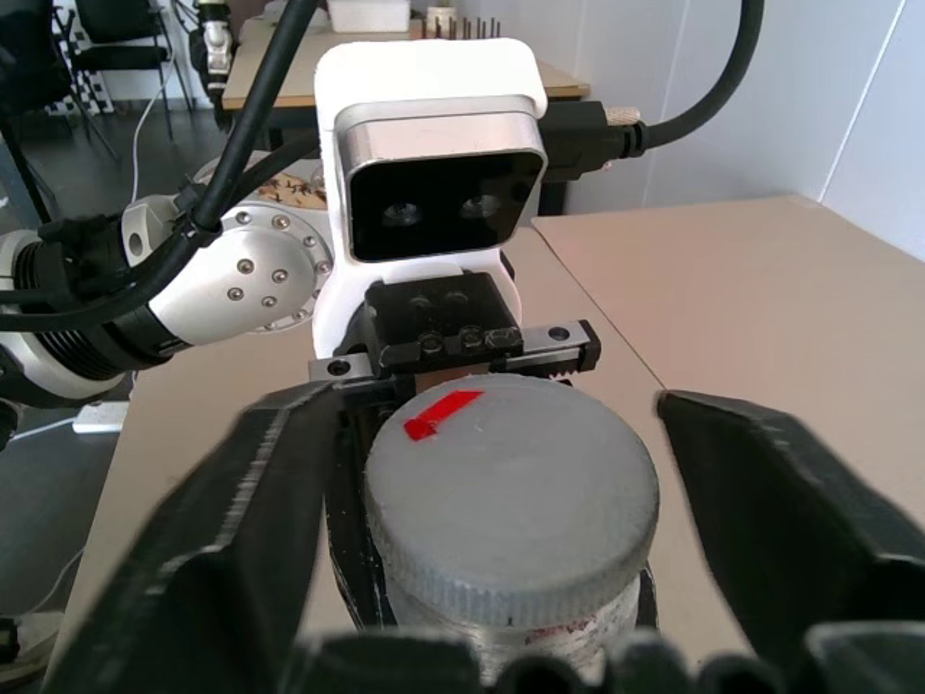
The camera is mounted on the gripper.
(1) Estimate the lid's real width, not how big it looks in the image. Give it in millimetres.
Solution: 44 millimetres
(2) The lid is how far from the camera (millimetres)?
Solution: 87 millimetres
